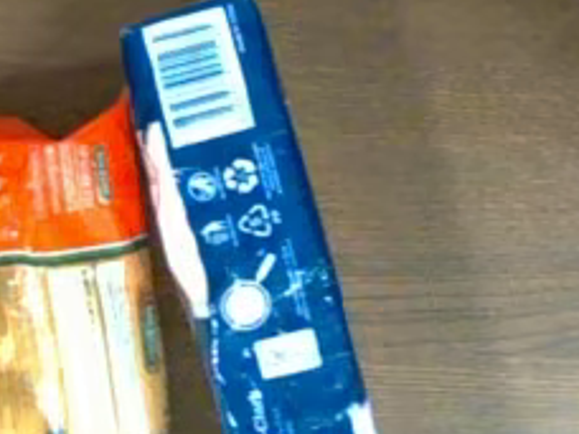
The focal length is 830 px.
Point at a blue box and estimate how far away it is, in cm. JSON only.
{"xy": [237, 214], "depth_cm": 29.7}
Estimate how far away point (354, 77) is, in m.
0.38
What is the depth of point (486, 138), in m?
0.38
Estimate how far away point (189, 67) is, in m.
0.30
